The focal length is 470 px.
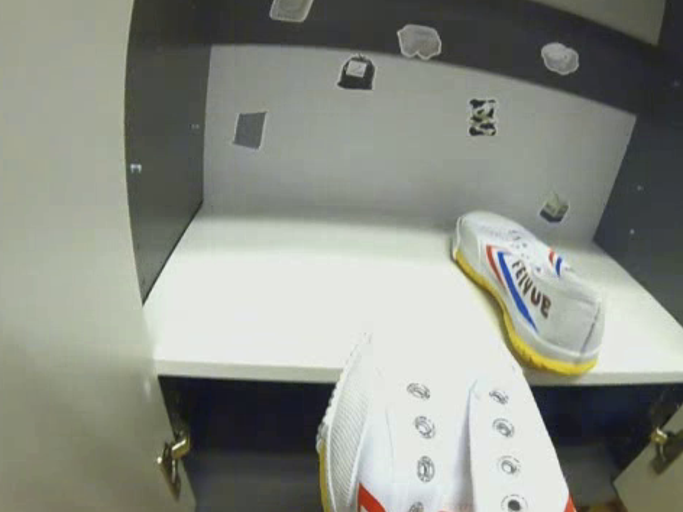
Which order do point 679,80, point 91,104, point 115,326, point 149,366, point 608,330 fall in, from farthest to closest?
point 679,80
point 608,330
point 149,366
point 115,326
point 91,104

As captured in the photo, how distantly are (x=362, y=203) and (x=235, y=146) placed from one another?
16.8cm

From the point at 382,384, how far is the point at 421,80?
43.1 centimetres

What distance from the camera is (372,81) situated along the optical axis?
1.568 feet

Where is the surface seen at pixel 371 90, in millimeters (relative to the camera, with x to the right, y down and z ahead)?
(29, -210, 483)

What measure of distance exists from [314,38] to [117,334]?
39.9cm

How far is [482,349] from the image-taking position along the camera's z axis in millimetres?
180

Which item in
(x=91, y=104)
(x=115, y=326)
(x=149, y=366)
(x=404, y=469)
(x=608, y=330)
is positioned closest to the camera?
(x=404, y=469)

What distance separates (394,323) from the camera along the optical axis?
0.610ft

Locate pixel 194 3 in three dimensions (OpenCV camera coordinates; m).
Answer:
(-0.115, -0.230, 0.300)

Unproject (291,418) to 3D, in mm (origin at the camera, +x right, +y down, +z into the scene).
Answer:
(-55, 193, 458)

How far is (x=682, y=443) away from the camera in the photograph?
0.331 meters

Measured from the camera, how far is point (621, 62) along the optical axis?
459 mm

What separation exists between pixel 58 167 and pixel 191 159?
30.2 centimetres

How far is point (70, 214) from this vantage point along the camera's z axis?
0.155 m

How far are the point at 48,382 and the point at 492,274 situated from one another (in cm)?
33.0

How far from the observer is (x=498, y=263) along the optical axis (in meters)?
0.370

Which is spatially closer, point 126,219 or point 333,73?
point 126,219

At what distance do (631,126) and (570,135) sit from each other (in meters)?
0.097

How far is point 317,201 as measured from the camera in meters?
0.547

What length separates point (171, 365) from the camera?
0.862 feet

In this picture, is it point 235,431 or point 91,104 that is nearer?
point 91,104
